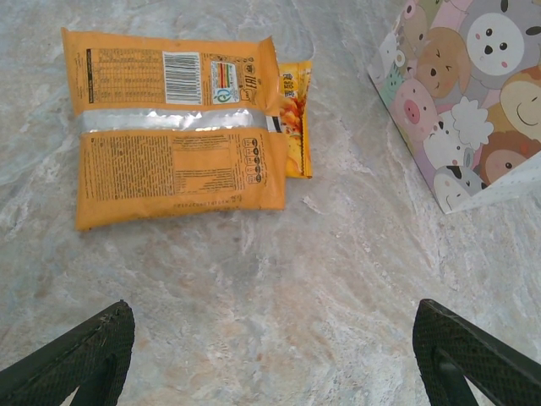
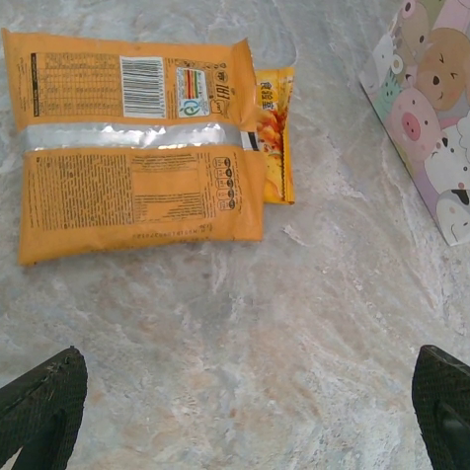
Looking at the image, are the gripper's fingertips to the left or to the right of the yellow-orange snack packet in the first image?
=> Right.
